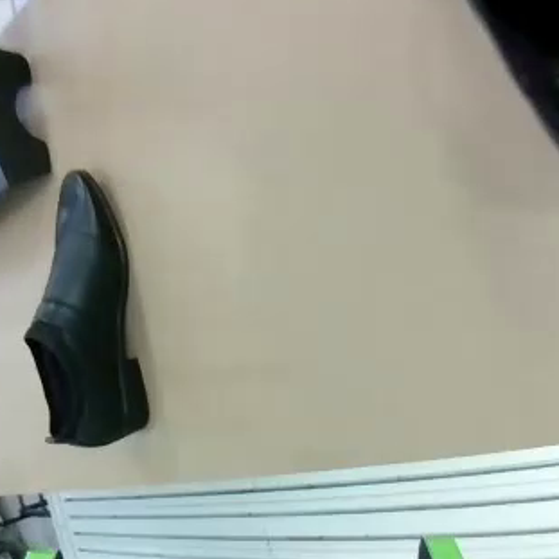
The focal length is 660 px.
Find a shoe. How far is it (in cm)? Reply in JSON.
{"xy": [90, 378], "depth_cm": 58.9}
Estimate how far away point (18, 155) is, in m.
0.67
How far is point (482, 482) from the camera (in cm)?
55.4
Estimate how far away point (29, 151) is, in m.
0.68
